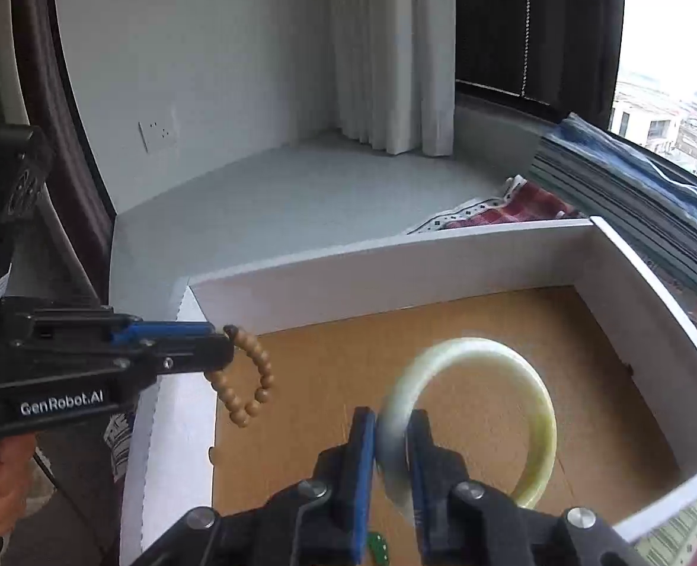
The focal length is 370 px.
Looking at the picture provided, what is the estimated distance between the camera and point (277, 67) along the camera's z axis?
810mm

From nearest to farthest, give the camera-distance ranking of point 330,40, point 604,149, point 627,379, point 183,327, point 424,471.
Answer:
point 424,471
point 183,327
point 627,379
point 604,149
point 330,40

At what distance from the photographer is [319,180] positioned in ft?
2.404

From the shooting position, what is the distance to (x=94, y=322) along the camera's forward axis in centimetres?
15.4

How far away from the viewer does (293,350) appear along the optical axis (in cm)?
39.0

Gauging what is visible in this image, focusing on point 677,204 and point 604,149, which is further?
point 604,149

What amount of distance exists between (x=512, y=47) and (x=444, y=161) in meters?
0.335

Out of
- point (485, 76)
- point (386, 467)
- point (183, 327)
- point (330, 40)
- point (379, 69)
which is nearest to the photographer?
point (386, 467)

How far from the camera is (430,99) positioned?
0.688 m

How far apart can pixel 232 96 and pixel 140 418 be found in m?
0.820

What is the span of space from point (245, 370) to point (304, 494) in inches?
12.07

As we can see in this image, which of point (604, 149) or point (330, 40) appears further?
point (330, 40)

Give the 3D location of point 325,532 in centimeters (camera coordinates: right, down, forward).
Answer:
(-0.6, 5.3, 6.5)

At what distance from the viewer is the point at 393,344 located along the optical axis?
0.380 meters

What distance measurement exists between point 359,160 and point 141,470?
0.731m

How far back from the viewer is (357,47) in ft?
2.340

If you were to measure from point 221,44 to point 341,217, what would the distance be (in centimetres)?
57.3

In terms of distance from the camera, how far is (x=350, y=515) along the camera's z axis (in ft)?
0.226

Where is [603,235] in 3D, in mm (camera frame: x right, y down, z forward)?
(282, -61, 334)

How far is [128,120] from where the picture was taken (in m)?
0.704

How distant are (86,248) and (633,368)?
1.004m

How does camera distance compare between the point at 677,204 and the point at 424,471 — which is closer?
the point at 424,471

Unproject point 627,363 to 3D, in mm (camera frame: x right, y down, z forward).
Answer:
(303, 81, 305)
